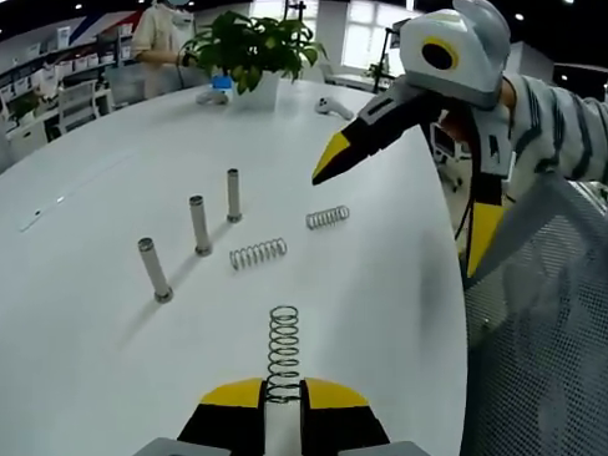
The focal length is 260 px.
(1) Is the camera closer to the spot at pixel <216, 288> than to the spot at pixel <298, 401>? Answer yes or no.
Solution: no
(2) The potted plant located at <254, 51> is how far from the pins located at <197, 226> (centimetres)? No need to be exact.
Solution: 62 cm
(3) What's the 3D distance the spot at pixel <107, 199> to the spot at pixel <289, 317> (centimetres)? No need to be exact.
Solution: 31 cm
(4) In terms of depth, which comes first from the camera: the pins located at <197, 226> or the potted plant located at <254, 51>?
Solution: the pins
